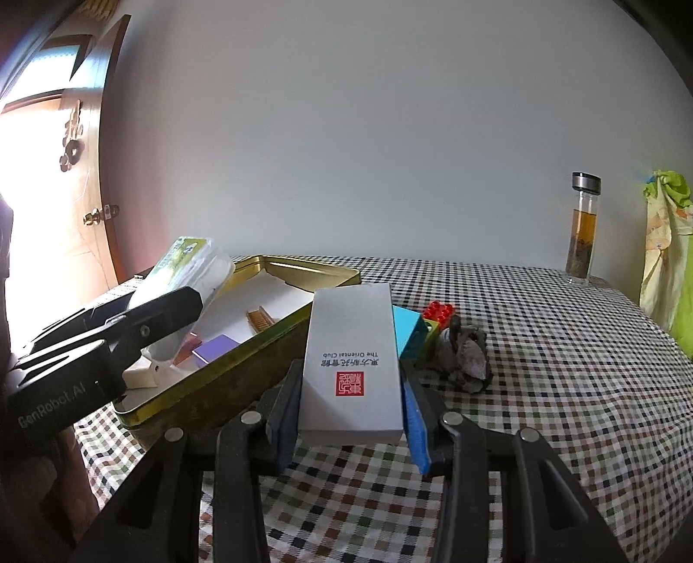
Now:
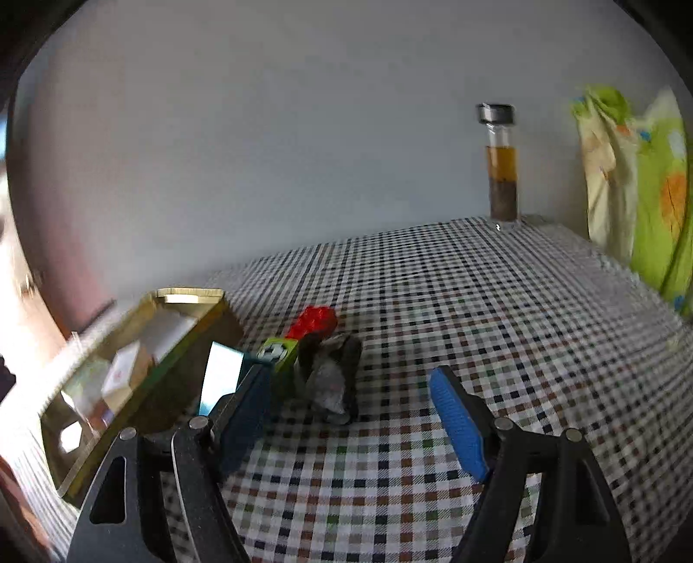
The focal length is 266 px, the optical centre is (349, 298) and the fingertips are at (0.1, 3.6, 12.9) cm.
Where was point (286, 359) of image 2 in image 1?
[432, 333]
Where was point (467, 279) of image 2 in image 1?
[550, 313]
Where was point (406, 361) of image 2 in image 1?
[513, 358]
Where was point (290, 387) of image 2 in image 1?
[430, 358]
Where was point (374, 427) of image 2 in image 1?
[496, 399]
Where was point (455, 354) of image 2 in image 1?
[547, 360]
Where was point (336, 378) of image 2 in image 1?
[479, 352]
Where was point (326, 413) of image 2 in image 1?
[465, 380]
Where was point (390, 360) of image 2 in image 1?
[501, 356]
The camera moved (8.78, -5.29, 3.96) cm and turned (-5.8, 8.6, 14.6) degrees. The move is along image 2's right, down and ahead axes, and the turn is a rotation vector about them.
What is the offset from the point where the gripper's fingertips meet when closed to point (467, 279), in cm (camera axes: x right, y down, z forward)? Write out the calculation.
In image 1: (550, 313)
Lens distortion: too large to triangulate
Depth ≈ 28.7 cm
Right of the camera ≈ 13.7 cm
Down from the camera ≈ -2.2 cm
Offset = (right, down, depth) − fingertips = (13.7, -2.2, 28.7) − (0.1, 3.6, 12.9) = (13.6, -5.8, 15.8) cm
Between the fingers? no
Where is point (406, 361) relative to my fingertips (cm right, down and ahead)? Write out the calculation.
In image 1: (513, 358)
Lens distortion: large, but it mostly cancels out here
Corrected for the turn = (513, 358) rotated by (5.8, -8.6, -14.6) degrees = (467, 292)
Parallax in y = 292 − 361 = -69 px
Pixels from centre = 292 − 298 = -6 px
Depth = (focal length × move down − pixels from centre × move ahead) ÷ parallax = (266 × (-5.29) − (-6) × 3.96) ÷ (-69) = (-1407.14 − (-23.76)) ÷ (-69) = -1383.38 ÷ (-69) = 20.0 cm
Right of the camera ≈ 4.4 cm
Down from the camera ≈ 5.0 cm
Offset = (right, down, depth) − fingertips = (4.4, 5.0, 20.0) − (0.1, 3.6, 12.9) = (4.3, 1.4, 7.1) cm
Between the fingers? no
